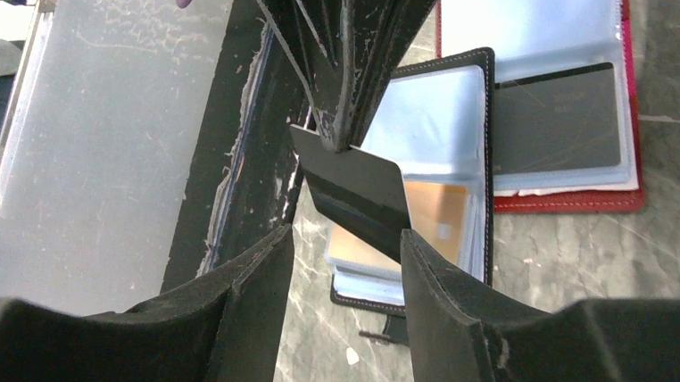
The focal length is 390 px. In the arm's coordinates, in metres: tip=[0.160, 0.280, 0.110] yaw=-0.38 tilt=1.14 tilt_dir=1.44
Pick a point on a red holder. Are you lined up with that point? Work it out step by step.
Red holder: pixel (563, 202)
Where the gripper would land if lowered straight down: (428, 250)
Error right in the picture ≈ 0.075 m
Error up in the picture ≈ 0.022 m
Picture right, in the arm's axes = (cos(yaw), sin(yaw)) = (cos(-0.38), sin(-0.38)) = (0.929, -0.371)
Picture up, in the arm's axes = (-sin(yaw), cos(yaw)) = (0.371, 0.929)
Move = error right × picture right + error up × picture up = 0.075 × (0.929, -0.371) + 0.022 × (0.371, 0.929) = (0.078, -0.007) m
Target = tip + move = (0.160, 0.280) + (0.078, -0.007) = (0.238, 0.273) m
Distance to move = √(0.078² + (-0.007)²) = 0.078 m
Lined up (within 0.02 m)? 0.078 ≥ 0.02, so no
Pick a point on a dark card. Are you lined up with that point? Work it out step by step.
Dark card: pixel (358, 193)
Where the gripper would land if lowered straight down: (428, 250)
Error right in the picture ≈ -0.003 m
Error up in the picture ≈ 0.020 m
Picture right, in the arm's axes = (cos(yaw), sin(yaw)) = (cos(-0.38), sin(-0.38)) = (0.929, -0.371)
Picture up, in the arm's axes = (-sin(yaw), cos(yaw)) = (0.371, 0.929)
Move = error right × picture right + error up × picture up = -0.003 × (0.929, -0.371) + 0.020 × (0.371, 0.929) = (0.005, 0.020) m
Target = tip + move = (0.160, 0.280) + (0.005, 0.020) = (0.165, 0.300) m
Distance to move = √(0.005² + 0.020²) = 0.021 m
Lined up (within 0.02 m)? 0.021 ≥ 0.02, so no
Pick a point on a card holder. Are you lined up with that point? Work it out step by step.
Card holder: pixel (486, 156)
Where the gripper would land if lowered straight down: (428, 250)
Error right in the picture ≈ 0.040 m
Error up in the picture ≈ 0.049 m
Picture right, in the arm's axes = (cos(yaw), sin(yaw)) = (cos(-0.38), sin(-0.38)) = (0.929, -0.371)
Picture up, in the arm's axes = (-sin(yaw), cos(yaw)) = (0.371, 0.929)
Move = error right × picture right + error up × picture up = 0.040 × (0.929, -0.371) + 0.049 × (0.371, 0.929) = (0.055, 0.031) m
Target = tip + move = (0.160, 0.280) + (0.055, 0.031) = (0.215, 0.311) m
Distance to move = √(0.055² + 0.031²) = 0.063 m
Lined up (within 0.02 m)? 0.063 ≥ 0.02, so no
